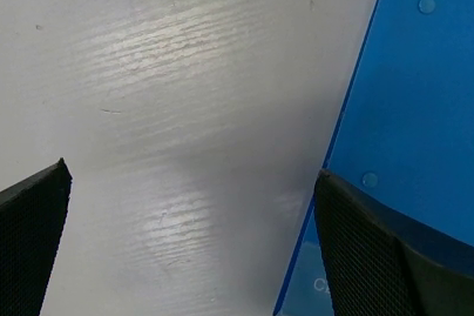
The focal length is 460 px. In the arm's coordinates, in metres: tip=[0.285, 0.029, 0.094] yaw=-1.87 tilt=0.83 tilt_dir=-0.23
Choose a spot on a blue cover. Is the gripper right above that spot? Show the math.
Blue cover: pixel (460, 130)
Spot straight below the gripper: (210, 146)
Error right in the image ≈ 0.122 m
Error up in the image ≈ 0.011 m
Image right, in the arm's axes = (cos(yaw), sin(yaw)) = (cos(-1.87), sin(-1.87)) = (-0.295, -0.956)
Image up, in the arm's axes = (-sin(yaw), cos(yaw)) = (0.956, -0.295)
Move = error right · image right + error up · image up = 0.122 · (-0.295, -0.956) + 0.011 · (0.956, -0.295) = (-0.025, -0.120) m
New position = tip + move = (0.285, 0.029) + (-0.025, -0.120) = (0.260, -0.091) m
Distance to move = √((-0.025)² + (-0.120)²) = 0.123 m
Lined up (within 0.02 m)? 0.123 ≥ 0.02, so no
